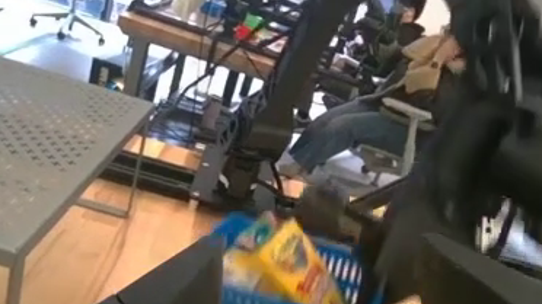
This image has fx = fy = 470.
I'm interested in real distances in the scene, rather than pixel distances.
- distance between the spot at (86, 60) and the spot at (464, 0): 155 inches.
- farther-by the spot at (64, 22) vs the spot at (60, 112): 145 inches.
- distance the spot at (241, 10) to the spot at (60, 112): 66 inches.
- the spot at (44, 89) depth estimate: 20 inches.
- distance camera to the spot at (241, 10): 80 inches.
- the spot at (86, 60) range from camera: 152 inches.
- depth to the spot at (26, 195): 12 inches.
